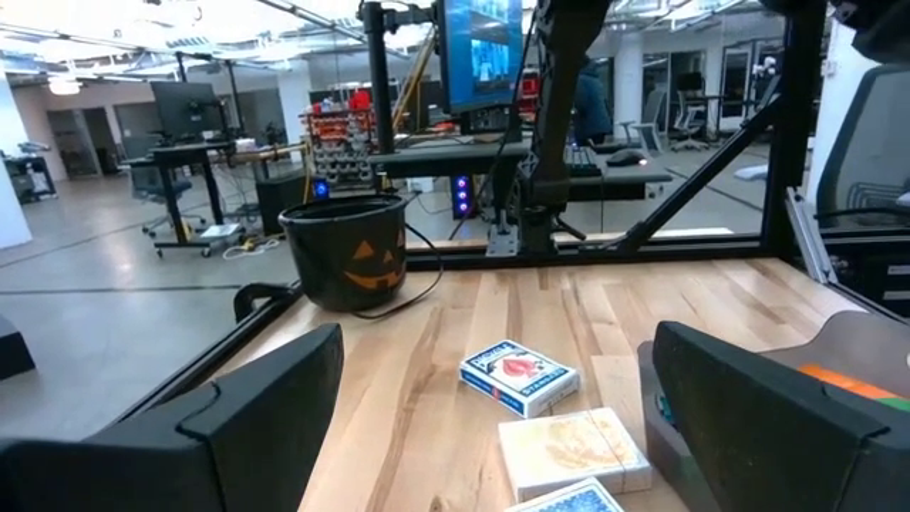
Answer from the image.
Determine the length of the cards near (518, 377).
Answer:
4 in
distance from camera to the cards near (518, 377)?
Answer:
16 in
